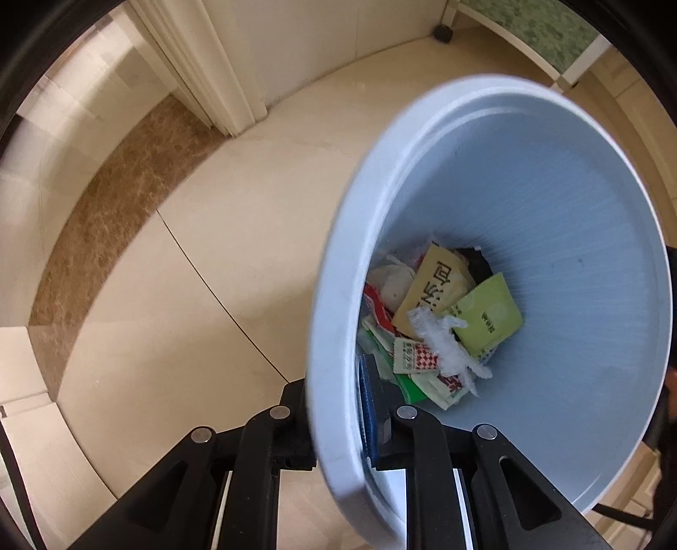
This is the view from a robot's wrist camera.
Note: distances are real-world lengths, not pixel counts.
* **pixel column 302, row 248 to pixel column 244, row 274 straight line:** 8 cm.
* **3D dist pixel column 141, row 329 to pixel column 447, row 452:** 40 cm.
* **farther target (pixel column 244, row 274, pixel column 427, row 507):** Pixel column 244, row 274.
* **depth reading for pixel column 141, row 329:** 31 cm.
* **pixel column 447, row 452 distance to camera:** 5 cm.
* **nearer the camera, pixel column 254, row 223 or pixel column 365, row 242:** Pixel column 365, row 242.
* **pixel column 302, row 248 camera distance:** 33 cm.
